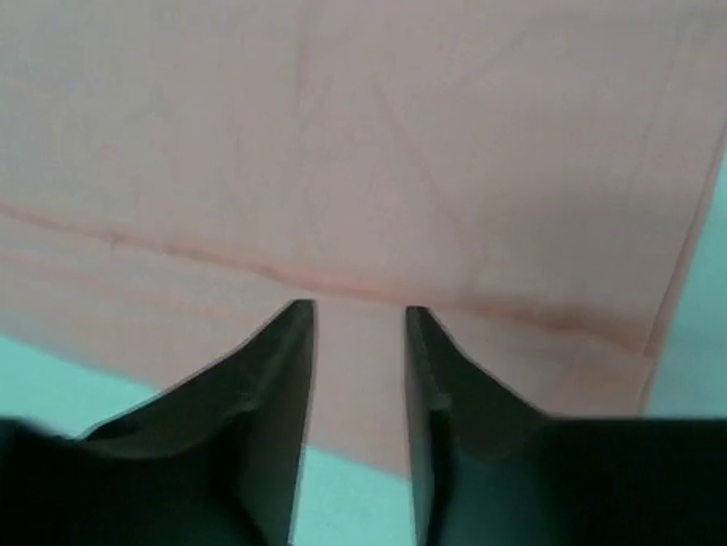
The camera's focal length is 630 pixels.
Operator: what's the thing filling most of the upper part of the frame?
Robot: a folded cloth
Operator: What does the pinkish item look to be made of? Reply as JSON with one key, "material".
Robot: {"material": "fabric"}
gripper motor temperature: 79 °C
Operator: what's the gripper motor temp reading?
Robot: 79 °C
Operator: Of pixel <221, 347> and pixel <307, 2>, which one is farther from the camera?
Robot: pixel <221, 347>
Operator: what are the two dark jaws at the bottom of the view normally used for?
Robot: They close together to grip and pick up objects.
